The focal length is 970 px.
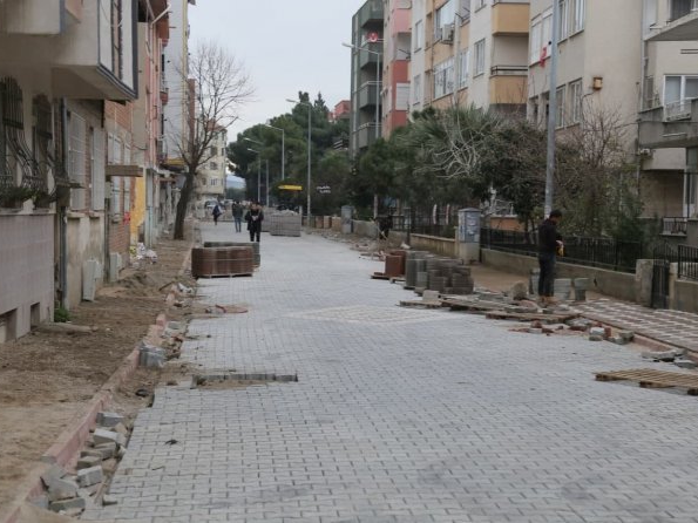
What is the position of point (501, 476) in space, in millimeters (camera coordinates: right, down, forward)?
(1050, 1483, 6667)

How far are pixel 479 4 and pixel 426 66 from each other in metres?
11.0

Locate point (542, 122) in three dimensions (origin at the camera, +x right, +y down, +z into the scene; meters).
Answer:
(6.78, -4.87, 33.92)

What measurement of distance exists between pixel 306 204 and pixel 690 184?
52.2m

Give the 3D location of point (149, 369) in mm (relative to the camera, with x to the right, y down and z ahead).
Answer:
(-2356, 1282, 11390)

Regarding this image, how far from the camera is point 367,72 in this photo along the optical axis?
74331mm

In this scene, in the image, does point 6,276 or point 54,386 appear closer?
point 54,386

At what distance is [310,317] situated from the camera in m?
17.4

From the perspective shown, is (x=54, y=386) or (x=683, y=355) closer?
(x=54, y=386)

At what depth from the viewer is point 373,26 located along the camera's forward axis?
247 ft

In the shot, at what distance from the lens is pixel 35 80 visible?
40.9 ft

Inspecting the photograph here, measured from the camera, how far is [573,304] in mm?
20221

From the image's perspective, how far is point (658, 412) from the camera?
9344mm

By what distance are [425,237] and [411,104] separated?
19.6m

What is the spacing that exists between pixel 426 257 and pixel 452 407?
15490mm

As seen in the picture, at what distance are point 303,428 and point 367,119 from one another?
223 feet

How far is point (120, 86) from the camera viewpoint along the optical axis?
13327 millimetres

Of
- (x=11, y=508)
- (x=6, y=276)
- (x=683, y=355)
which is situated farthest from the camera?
(x=683, y=355)

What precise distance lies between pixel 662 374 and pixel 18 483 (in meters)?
8.00

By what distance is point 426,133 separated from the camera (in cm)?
3422

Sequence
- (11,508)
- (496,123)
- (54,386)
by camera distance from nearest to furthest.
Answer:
(11,508) → (54,386) → (496,123)

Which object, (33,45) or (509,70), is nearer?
(33,45)

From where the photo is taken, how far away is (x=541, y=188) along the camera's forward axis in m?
29.6
